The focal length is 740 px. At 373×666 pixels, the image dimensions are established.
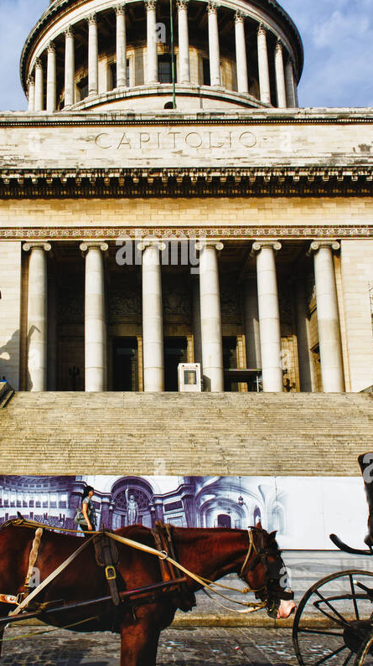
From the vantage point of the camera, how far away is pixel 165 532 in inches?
250

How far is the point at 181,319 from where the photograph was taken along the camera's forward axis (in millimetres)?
37223

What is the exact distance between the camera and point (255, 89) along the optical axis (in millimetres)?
53060

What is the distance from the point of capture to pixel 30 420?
23242 mm

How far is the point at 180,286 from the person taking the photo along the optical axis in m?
37.5

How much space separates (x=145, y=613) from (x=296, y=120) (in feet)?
106

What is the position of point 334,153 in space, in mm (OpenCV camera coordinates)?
(6967, -8445, 34744)

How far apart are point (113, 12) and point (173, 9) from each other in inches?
166

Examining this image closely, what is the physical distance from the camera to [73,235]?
32834 millimetres

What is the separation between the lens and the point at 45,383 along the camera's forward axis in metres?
31.8

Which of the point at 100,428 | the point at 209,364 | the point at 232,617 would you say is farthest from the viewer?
the point at 209,364

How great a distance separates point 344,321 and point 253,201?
6685 millimetres

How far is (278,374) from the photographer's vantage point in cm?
3181

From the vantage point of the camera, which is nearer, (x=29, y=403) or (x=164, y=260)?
(x=29, y=403)

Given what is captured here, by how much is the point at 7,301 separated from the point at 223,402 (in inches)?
460

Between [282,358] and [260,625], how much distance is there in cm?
2424

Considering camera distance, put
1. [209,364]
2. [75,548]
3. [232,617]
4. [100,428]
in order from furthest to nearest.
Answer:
1. [209,364]
2. [100,428]
3. [232,617]
4. [75,548]

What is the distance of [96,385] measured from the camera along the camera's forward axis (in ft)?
104

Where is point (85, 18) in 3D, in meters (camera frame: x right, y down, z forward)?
(-7.03, -22.07, 50.63)

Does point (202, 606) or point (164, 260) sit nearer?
point (202, 606)

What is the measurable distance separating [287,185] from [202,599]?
23801 millimetres

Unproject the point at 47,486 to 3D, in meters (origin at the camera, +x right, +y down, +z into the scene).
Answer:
(-2.70, 2.96, 14.51)

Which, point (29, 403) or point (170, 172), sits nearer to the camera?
point (29, 403)
